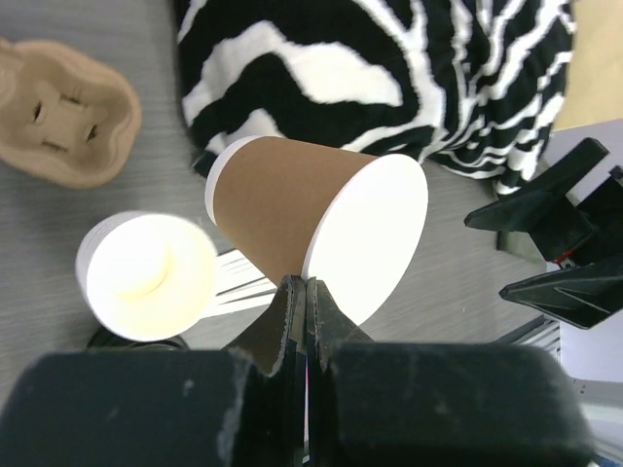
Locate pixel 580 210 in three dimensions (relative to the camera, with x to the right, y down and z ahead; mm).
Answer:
(236, -22, 333)

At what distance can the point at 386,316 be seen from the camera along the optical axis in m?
0.636

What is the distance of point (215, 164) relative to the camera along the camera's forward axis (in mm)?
205

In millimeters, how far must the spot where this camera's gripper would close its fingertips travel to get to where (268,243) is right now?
27

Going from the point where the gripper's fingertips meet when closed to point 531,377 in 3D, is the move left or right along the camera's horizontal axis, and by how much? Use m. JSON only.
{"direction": "right", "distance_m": 0.022}

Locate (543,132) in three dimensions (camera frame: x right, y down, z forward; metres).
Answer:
(0.388, -0.172, 0.635)

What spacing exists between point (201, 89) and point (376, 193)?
315 mm

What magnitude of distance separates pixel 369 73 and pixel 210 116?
0.175 metres

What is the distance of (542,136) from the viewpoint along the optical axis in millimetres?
644

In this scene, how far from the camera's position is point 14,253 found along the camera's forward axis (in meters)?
0.353

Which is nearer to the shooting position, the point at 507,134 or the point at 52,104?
the point at 52,104

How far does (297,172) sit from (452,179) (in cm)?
62.5

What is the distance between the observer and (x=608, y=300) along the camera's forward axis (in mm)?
289

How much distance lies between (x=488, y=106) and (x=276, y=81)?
0.985 feet

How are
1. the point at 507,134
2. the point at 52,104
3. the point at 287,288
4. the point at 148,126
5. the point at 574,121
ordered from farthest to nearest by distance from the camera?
the point at 574,121, the point at 507,134, the point at 148,126, the point at 52,104, the point at 287,288

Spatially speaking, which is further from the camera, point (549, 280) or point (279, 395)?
point (549, 280)

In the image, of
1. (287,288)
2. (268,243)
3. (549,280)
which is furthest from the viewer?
(549,280)

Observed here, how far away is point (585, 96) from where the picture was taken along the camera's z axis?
27.20 inches

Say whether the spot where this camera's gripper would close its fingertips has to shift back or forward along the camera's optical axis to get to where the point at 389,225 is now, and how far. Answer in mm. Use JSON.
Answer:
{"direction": "forward", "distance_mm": 41}

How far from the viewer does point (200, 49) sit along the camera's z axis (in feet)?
1.316

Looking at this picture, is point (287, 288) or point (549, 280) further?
point (549, 280)

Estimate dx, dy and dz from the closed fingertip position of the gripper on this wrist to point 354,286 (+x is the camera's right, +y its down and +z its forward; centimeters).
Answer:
(2.4, 0.7, 4.1)

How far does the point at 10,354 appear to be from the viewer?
35.4cm

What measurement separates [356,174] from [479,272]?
72.5cm

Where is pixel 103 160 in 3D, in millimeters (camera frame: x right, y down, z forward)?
(-184, -67, 335)

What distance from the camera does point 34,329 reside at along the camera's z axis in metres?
0.364

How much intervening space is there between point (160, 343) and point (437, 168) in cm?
54.7
